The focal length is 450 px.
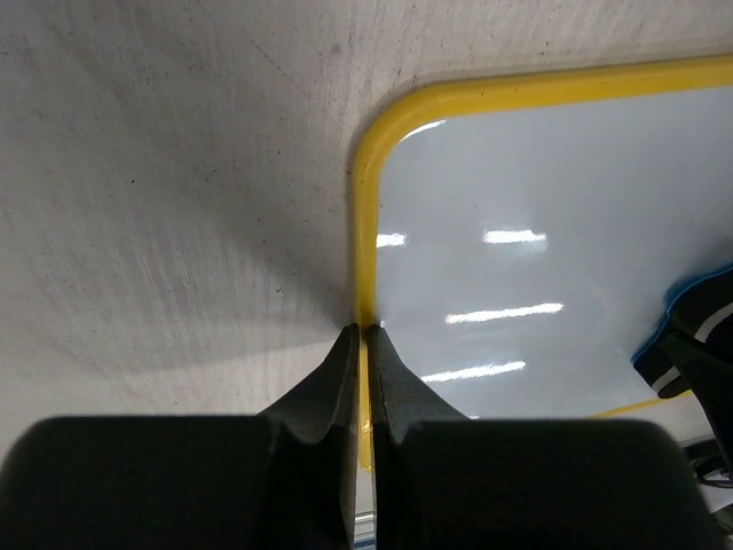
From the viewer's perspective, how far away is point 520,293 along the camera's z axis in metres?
0.158

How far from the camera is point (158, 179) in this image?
9.7 cm

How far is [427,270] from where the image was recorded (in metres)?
0.138

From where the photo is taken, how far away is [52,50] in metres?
0.076

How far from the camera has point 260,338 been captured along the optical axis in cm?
14.6

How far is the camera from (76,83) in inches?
3.15

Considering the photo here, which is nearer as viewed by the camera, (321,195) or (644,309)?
(321,195)

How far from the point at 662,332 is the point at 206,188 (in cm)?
20.8

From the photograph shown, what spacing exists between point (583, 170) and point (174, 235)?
0.108m

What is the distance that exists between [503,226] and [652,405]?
0.218m

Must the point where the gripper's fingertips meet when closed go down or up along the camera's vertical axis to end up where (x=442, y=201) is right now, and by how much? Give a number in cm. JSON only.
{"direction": "up", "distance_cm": 3.9}

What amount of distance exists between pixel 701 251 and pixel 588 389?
9.8 centimetres

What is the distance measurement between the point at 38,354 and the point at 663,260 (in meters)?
0.208

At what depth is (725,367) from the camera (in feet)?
0.558

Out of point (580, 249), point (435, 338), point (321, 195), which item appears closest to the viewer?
point (321, 195)

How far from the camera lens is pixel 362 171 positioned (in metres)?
0.105

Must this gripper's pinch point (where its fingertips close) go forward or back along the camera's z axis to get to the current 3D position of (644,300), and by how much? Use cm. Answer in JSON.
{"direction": "forward", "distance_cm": 3.0}

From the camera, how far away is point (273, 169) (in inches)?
4.01

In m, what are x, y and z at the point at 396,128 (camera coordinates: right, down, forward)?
(0.008, -0.035, 0.099)

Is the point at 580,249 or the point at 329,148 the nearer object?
the point at 329,148

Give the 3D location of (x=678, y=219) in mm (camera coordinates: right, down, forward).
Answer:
(105, -22, 146)

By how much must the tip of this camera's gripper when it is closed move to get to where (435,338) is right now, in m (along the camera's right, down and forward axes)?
(0.029, 0.003, 0.018)

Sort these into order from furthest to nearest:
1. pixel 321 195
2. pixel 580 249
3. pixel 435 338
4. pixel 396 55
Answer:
pixel 435 338 > pixel 580 249 > pixel 321 195 > pixel 396 55

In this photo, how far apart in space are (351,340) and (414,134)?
0.193 ft

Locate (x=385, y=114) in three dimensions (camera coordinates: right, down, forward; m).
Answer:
(0.005, -0.037, 0.097)

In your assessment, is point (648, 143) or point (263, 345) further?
point (263, 345)

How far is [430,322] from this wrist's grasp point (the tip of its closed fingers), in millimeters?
27
